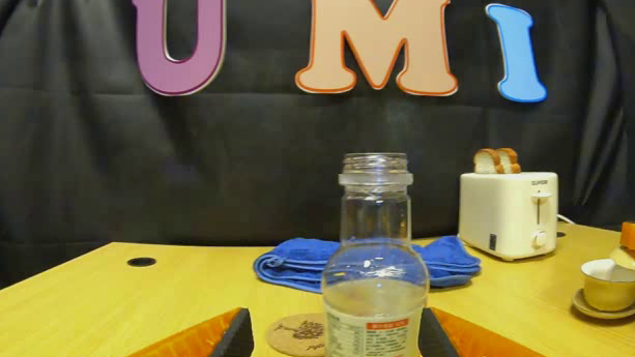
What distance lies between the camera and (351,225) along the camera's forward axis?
17.6cm

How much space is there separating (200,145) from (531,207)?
600 mm

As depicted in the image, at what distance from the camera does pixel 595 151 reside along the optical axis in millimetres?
703

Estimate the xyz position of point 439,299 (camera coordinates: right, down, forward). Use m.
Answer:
(0.147, 0.170, 0.362)

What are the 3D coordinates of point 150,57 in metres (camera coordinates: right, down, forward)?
(-0.341, -0.273, 0.569)

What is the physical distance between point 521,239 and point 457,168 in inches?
9.48

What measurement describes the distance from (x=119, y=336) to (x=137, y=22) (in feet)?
2.17

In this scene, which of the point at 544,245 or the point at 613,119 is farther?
the point at 613,119

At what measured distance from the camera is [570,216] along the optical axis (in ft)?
2.37

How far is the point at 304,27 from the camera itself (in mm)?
585

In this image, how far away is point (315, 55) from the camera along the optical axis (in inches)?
23.25

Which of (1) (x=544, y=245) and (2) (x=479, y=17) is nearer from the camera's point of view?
(1) (x=544, y=245)

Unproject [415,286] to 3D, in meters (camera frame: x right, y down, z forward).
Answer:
(0.051, 0.065, 0.161)

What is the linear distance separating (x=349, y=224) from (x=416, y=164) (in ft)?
1.63

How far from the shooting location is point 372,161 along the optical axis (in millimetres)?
173

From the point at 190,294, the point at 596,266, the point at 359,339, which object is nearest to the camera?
the point at 359,339

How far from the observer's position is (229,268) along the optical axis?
20.36 inches

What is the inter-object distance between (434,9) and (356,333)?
701 millimetres

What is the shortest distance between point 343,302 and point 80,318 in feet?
1.10

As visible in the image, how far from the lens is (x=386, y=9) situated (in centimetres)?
59.1

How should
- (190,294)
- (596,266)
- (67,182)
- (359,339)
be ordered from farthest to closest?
(67,182)
(190,294)
(596,266)
(359,339)

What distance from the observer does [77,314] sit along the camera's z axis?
29.0 centimetres
